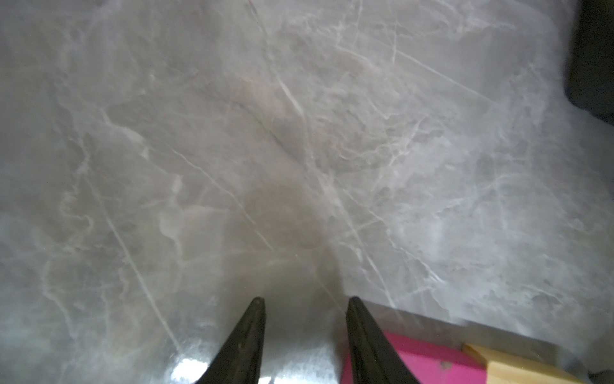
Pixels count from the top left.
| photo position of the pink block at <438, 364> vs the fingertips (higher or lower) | lower |
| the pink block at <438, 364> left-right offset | right 0.058 m |
